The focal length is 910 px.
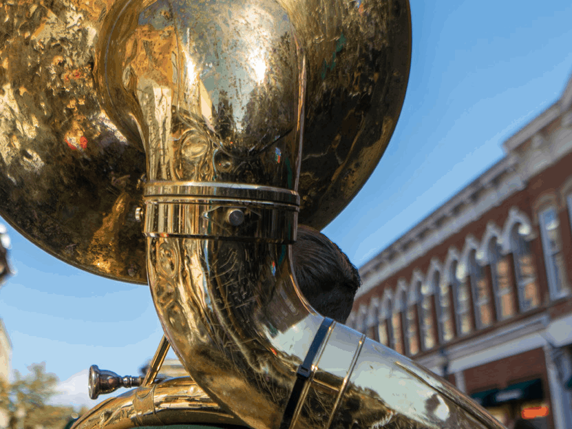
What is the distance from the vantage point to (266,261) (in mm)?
1100

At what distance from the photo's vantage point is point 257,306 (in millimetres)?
1072

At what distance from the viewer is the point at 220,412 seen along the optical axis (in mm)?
1183

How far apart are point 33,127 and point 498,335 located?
2473 cm

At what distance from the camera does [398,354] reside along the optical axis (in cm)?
106

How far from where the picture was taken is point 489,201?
25430 millimetres

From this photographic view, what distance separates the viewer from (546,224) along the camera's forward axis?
22559mm

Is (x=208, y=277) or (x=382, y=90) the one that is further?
(x=382, y=90)

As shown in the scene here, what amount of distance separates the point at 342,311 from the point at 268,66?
50cm

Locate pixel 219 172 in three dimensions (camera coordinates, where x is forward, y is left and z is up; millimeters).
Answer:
(1092, 81, 51)

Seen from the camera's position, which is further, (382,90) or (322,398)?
(382,90)

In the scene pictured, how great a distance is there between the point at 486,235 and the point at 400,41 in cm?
2500

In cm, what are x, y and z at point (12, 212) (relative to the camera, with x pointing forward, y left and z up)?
(148, 46, 0)

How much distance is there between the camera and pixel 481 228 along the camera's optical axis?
26201 millimetres

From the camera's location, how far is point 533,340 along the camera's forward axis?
2336cm

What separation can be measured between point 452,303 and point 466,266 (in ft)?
5.93

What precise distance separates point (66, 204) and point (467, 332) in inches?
1067

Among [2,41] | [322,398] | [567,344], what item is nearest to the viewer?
[322,398]

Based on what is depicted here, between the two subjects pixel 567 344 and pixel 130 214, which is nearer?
pixel 130 214

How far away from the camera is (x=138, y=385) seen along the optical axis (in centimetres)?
140

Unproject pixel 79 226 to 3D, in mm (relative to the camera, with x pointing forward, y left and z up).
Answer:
(1489, 345, -21)

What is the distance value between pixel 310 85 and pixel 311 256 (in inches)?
10.6

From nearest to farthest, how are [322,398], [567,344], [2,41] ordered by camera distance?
[322,398]
[2,41]
[567,344]
